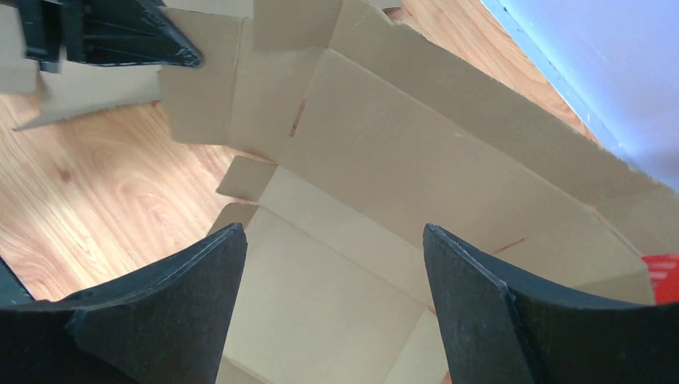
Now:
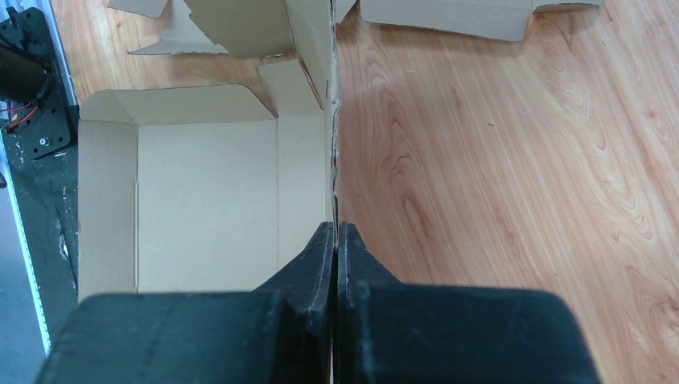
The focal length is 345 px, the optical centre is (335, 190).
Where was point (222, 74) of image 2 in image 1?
[119, 129]
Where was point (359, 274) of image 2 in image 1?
on the gripper
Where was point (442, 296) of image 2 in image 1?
on the gripper
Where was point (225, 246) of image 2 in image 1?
hidden
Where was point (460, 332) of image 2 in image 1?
on the gripper
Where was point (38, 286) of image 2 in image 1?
out of view
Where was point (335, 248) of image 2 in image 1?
on the gripper
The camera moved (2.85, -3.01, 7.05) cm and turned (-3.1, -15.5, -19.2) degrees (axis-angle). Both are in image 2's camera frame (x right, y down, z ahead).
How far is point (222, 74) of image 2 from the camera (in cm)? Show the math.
Same point in image 1: (119, 129)
Lens distortion: small
With the camera's turn undone = (119, 129) rotated by (3.1, 15.5, 19.2) degrees = (259, 70)
Parallax in x = 259 - 222 = 37 px
Pixels from centre = 259 - 335 = -76 px
Depth = (focal length * move right - pixels from centre * move ahead) / parallax = (345 * 2.85 - (-76) * 7.05) / 37 = (983.25 - (-535.8)) / 37 = 1519.05 / 37 = 41.1 cm
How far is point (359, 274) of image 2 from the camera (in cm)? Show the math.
Same point in image 1: it moves with the camera, so can't triangulate
Depth ≈ 8.9 cm
